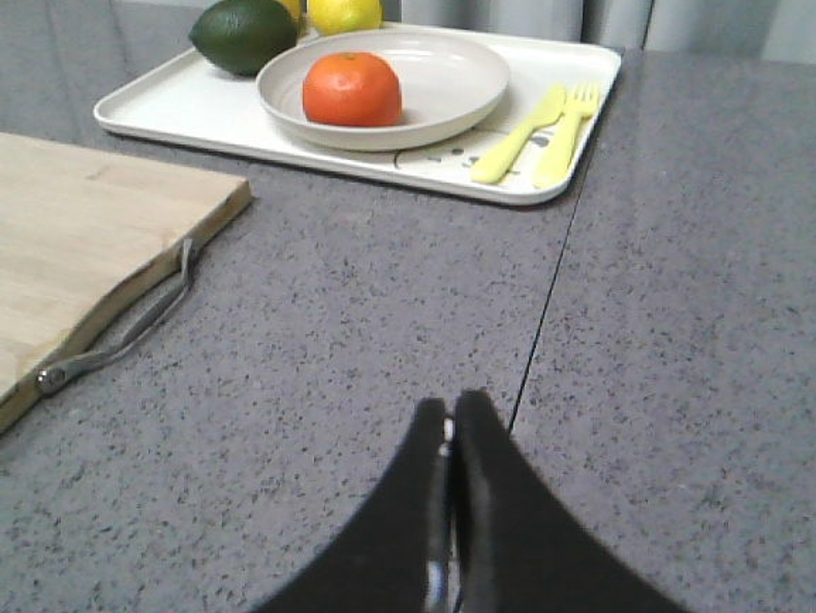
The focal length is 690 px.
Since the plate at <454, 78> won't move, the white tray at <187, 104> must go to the right in the image to meet it.
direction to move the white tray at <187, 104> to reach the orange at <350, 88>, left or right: right
